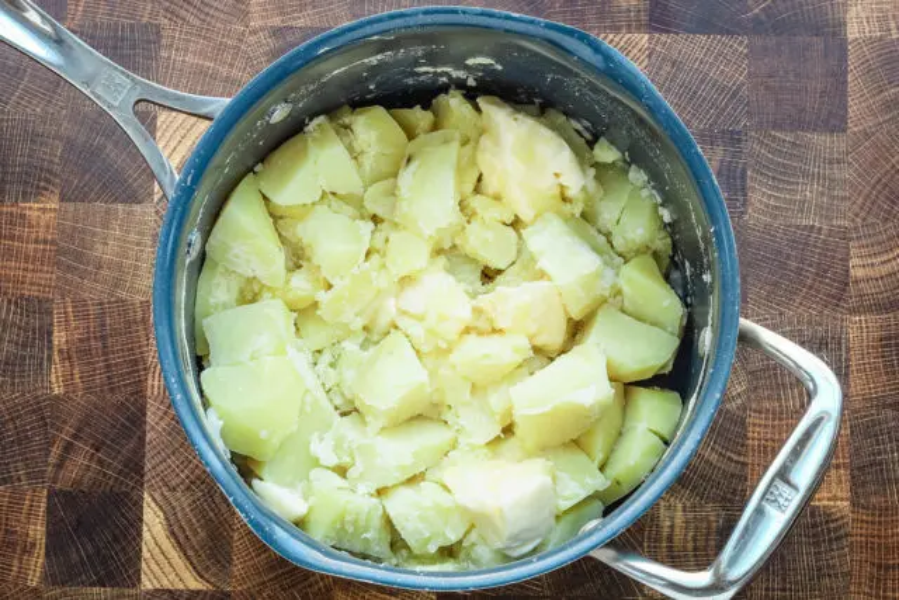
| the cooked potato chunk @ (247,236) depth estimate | 593 millimetres |
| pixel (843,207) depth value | 664 millimetres |
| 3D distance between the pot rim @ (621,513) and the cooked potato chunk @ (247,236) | 181 millimetres |
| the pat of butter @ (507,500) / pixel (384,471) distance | 54 millimetres |
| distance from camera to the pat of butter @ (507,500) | 566 millimetres |
